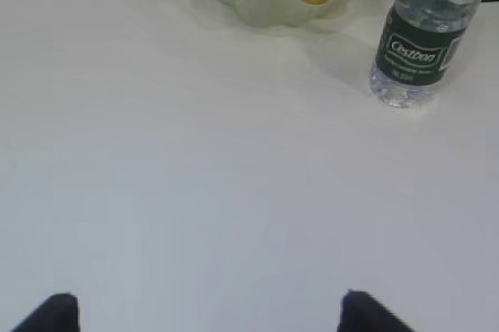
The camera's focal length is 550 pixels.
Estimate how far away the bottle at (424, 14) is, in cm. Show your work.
Actual span: about 5.8 cm
Edge pixels: (394, 2), (465, 30)
Apparent span = sqrt((465 - 394)^2 + (30 - 2)^2) = 76 px
Depth = focal length * actual span / apparent span = 550 * 5.8 / 76 = 42.0 cm
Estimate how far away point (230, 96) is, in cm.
49.3
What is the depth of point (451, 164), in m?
0.447
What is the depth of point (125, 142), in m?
0.455
